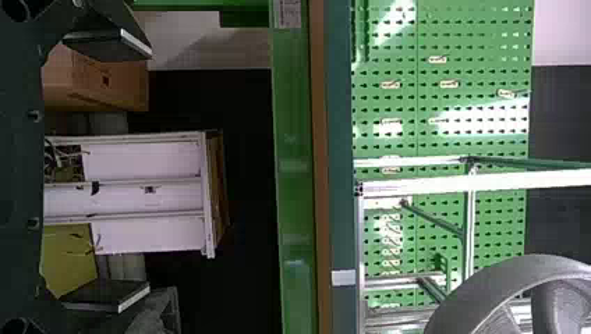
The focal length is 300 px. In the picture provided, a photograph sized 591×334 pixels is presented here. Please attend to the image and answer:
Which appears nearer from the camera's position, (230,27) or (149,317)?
(149,317)

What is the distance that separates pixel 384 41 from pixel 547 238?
1.209 m

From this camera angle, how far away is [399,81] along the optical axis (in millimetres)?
1224

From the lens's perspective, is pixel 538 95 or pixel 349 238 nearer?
pixel 349 238

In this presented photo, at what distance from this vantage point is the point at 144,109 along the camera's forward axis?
101.1cm

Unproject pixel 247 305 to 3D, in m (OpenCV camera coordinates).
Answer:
(-0.205, 0.594, 1.304)

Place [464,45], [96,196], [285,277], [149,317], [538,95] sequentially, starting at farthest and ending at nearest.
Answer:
[538,95], [464,45], [149,317], [96,196], [285,277]

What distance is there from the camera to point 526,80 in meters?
1.261

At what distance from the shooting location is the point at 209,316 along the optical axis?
1293 mm

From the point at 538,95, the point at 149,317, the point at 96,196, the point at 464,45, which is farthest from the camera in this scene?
the point at 538,95

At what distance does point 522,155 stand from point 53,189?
5.635ft

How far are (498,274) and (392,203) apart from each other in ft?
3.141

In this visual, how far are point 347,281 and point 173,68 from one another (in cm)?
113.7

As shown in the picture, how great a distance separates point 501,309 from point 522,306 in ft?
2.864

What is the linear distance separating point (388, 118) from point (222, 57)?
2.358 ft

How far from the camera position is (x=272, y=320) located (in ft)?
4.357

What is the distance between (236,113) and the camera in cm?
121.3

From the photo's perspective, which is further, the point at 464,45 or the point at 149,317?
the point at 464,45

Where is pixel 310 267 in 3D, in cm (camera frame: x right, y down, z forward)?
(2.5, 16.3, 49.4)

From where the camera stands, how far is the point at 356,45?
1190mm

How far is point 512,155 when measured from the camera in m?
1.288

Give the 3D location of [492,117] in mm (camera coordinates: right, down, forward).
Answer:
(840, -219, 1266)

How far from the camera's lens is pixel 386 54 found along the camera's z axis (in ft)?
3.971
